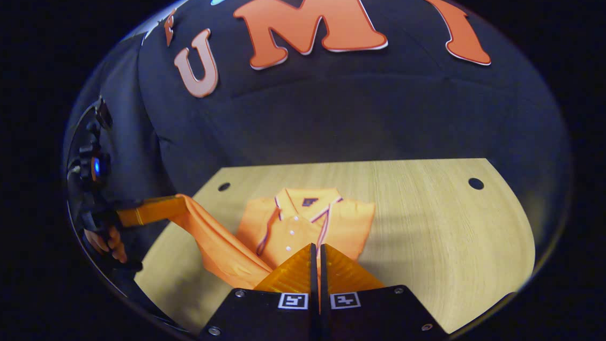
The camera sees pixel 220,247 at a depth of 0.221 m.
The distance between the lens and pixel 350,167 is 0.521 m.
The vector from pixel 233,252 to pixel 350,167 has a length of 0.425 m.
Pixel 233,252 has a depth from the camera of 0.217 m.
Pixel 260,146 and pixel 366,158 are 0.366 m apart.
